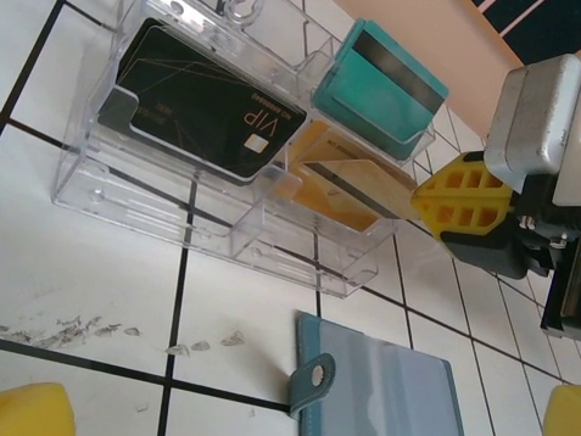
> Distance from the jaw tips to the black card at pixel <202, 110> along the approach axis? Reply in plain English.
Counting only the direction the gripper points, the black card at pixel <202, 110> is ahead of the jaw tips by 16.2 cm.
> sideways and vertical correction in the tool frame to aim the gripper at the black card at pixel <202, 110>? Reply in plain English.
The sideways and vertical offset from the gripper's axis to the black card at pixel <202, 110> is 5.0 cm left and 2.2 cm up.
